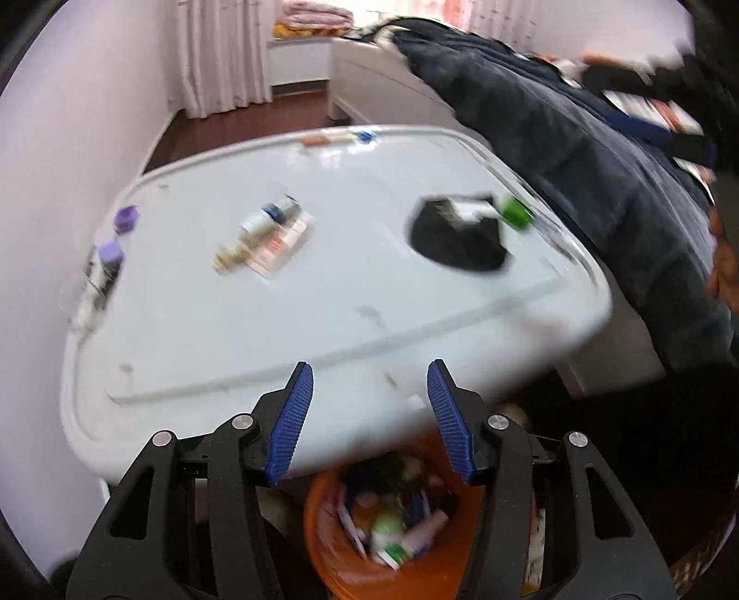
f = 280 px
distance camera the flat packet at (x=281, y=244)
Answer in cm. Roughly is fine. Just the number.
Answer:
26
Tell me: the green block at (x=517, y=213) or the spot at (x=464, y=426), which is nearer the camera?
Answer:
spot at (x=464, y=426)
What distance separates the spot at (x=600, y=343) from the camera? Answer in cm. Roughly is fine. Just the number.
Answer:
37
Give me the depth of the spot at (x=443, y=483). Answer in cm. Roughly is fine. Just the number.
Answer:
39
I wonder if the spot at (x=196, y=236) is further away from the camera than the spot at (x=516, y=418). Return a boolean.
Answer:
false
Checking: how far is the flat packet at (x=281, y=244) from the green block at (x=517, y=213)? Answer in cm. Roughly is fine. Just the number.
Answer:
28
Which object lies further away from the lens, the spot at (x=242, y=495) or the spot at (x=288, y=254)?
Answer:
spot at (x=288, y=254)
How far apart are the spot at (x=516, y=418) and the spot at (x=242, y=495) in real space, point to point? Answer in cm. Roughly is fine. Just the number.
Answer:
58
